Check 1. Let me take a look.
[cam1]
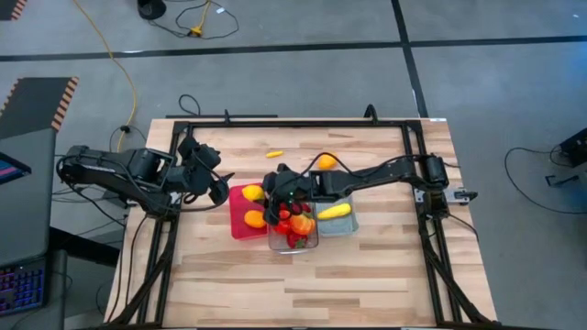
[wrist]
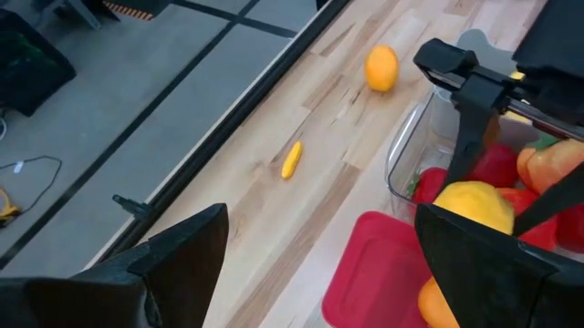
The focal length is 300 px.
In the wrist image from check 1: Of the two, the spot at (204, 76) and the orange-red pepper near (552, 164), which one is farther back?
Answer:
spot at (204, 76)
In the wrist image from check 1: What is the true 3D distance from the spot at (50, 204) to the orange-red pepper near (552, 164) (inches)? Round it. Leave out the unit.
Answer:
86
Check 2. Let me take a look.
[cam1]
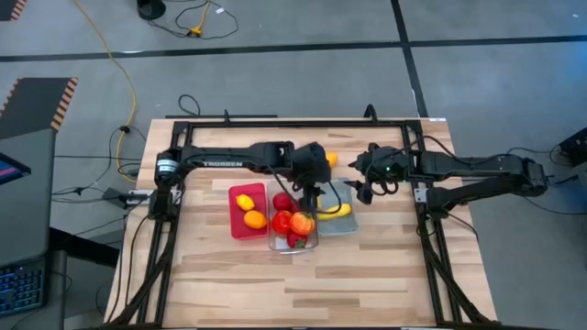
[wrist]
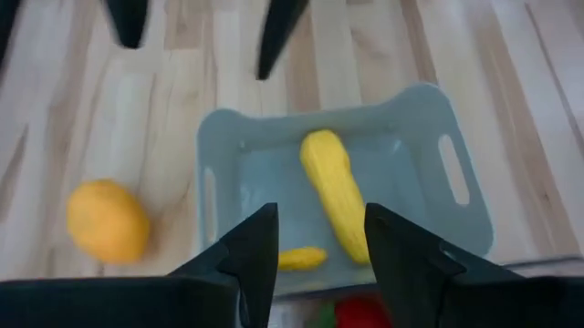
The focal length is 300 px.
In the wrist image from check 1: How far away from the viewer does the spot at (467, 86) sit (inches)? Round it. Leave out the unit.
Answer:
7
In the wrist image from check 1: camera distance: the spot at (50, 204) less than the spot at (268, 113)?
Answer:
nope
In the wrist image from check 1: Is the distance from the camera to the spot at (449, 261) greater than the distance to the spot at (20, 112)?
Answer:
nope
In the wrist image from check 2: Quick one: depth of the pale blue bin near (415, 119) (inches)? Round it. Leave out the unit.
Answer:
10
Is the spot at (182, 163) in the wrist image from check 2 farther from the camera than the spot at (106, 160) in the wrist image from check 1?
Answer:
nope
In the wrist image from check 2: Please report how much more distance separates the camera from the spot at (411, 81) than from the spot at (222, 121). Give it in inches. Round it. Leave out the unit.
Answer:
4
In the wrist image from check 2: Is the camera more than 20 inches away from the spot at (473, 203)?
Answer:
nope
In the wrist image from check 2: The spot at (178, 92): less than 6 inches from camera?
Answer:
nope
